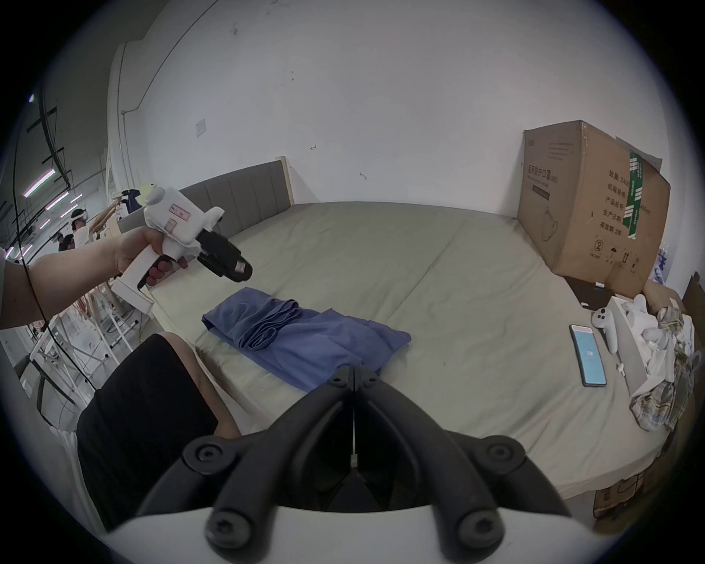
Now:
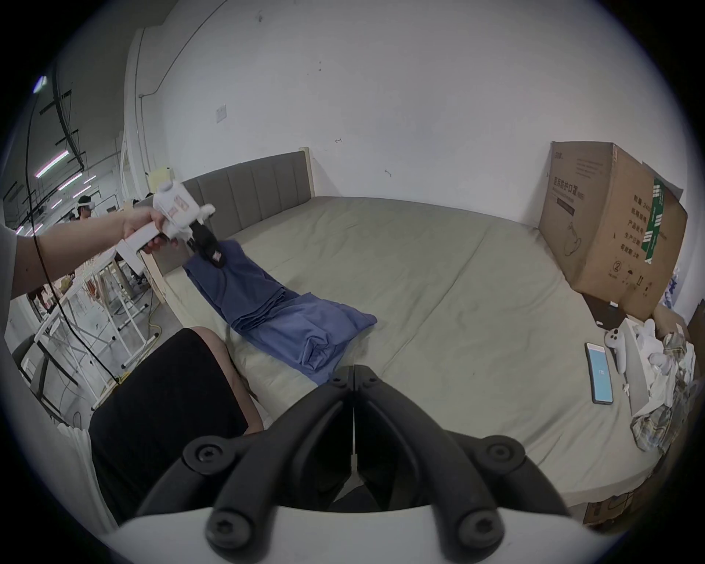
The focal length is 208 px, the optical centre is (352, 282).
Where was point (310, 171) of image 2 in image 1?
[288, 179]
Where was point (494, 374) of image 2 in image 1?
[467, 363]
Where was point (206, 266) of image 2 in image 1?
moved
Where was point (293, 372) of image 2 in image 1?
[264, 370]
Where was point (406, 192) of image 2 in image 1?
[382, 194]
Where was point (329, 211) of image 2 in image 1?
[306, 217]
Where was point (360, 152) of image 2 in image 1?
[335, 158]
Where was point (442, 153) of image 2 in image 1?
[414, 152]
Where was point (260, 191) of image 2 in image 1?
[239, 203]
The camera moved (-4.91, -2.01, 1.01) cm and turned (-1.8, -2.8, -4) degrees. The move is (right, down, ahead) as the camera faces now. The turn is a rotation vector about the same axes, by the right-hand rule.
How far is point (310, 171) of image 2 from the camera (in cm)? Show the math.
In image 1: (288, 179)
Lens distortion: too large to triangulate
Estimated depth ≈ 136.1 cm
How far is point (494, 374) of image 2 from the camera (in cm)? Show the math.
In image 1: (467, 363)
Lens distortion: too large to triangulate
Estimated depth ≈ 29.0 cm
